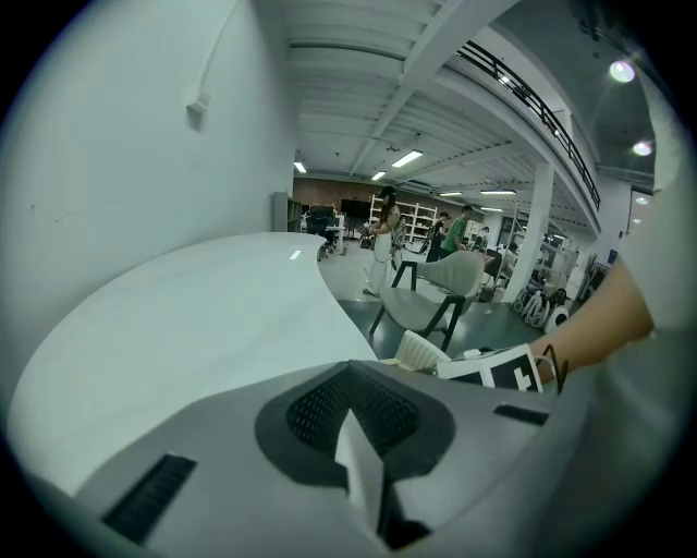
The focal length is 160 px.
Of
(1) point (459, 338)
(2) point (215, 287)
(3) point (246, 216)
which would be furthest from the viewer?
(1) point (459, 338)

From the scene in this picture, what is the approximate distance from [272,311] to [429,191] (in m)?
5.974

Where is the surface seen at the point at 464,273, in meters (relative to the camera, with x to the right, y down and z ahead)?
(0.708, -0.038, 0.869)

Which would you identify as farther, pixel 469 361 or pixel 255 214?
pixel 255 214

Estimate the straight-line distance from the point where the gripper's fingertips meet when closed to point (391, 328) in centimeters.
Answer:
147.3

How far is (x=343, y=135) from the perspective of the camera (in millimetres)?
2805

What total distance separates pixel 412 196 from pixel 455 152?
213.0 cm

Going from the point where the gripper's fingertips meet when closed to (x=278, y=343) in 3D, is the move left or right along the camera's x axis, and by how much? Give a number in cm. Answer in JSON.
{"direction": "left", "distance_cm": 8.7}

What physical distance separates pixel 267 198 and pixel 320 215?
2.563 metres

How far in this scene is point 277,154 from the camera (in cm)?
131.4

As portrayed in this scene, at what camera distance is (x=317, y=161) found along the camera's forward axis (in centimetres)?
442.1

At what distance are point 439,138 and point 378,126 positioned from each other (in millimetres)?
1246

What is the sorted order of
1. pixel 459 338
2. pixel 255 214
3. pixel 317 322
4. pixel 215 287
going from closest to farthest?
pixel 317 322
pixel 215 287
pixel 255 214
pixel 459 338

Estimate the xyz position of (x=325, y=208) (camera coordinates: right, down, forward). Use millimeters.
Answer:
(-550, -1789, 3955)

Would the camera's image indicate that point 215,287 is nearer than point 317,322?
No

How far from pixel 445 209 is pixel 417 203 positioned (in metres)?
1.026

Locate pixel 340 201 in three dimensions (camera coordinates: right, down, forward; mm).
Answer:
(-202, -2430, 4817)

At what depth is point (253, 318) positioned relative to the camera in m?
0.206

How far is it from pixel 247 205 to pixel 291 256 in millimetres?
817

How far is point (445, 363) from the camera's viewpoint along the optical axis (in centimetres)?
13.3

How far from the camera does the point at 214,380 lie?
113 millimetres

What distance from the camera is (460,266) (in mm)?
916

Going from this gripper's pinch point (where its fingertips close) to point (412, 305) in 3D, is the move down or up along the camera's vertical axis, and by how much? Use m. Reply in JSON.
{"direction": "down", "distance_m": 0.107}

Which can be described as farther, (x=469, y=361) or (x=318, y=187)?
(x=318, y=187)

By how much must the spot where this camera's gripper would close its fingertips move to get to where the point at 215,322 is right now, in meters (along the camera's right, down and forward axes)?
(-0.185, 0.004, 0.074)

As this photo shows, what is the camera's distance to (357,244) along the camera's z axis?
17.947 feet

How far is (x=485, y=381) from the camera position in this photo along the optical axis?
8.3 cm
